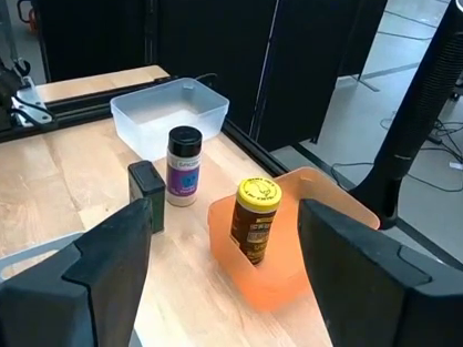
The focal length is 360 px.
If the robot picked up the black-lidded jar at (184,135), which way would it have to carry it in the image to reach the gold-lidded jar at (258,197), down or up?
down

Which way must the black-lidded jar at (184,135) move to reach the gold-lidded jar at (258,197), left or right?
right

